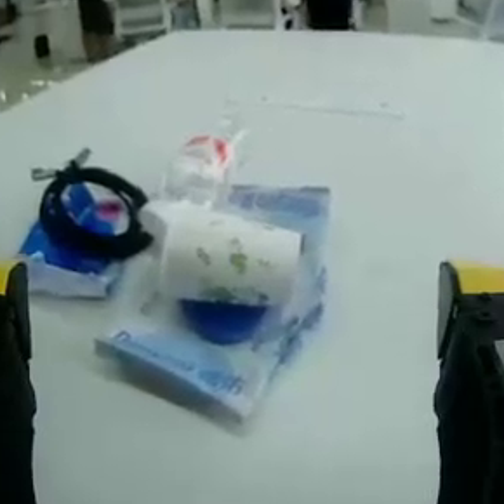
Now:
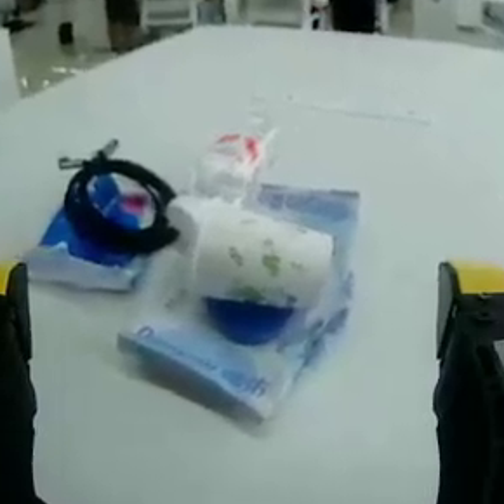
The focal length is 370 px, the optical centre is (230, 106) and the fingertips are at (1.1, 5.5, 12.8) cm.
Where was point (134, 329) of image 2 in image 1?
[111, 334]
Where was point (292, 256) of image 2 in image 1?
[259, 253]
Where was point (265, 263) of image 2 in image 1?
[232, 262]
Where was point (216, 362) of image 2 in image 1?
[192, 363]
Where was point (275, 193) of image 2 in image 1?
[246, 193]
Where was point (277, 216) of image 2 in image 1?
[247, 216]
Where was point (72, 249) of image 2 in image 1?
[48, 258]
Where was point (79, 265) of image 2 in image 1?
[55, 272]
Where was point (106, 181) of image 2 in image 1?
[80, 190]
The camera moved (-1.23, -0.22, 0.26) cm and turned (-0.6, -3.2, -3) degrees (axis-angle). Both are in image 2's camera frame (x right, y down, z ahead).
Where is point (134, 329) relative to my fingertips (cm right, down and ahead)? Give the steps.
In image 1: (111, 334)
Lens distortion: too large to triangulate
Estimated depth ≈ 20.1 cm
Right of the camera ≈ -6.1 cm
Down from the camera ≈ 14.4 cm
From the fingertips = (right, down, depth) - fingertips = (-6.1, 14.4, 20.1) - (1.1, 5.5, 12.8) = (-7.2, 8.9, 7.3) cm
Is that point where the fingertips would close? no
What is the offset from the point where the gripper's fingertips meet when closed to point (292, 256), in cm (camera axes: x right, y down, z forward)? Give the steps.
In image 1: (259, 253)
Lens distortion: too large to triangulate
Estimated depth ≈ 20.3 cm
Right of the camera ≈ 3.7 cm
Down from the camera ≈ 8.8 cm
From the fingertips = (right, down, depth) - fingertips = (3.7, 8.8, 20.3) - (1.1, 5.5, 12.8) = (2.6, 3.3, 7.5) cm
Is that point where the fingertips would close? no
